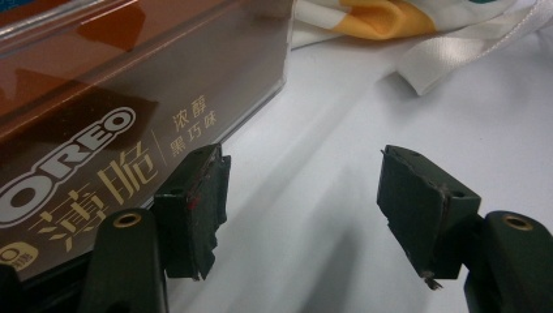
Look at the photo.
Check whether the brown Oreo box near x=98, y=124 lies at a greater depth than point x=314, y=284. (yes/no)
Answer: No.
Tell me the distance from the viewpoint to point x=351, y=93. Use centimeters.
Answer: It's 16.3cm away.
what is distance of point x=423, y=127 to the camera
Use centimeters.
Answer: 15.2cm or so.
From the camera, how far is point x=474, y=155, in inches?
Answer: Maybe 5.7in.
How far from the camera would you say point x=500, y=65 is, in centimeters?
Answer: The depth is 19.4cm.
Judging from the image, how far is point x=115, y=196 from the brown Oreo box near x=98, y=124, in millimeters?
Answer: Close to 28mm.
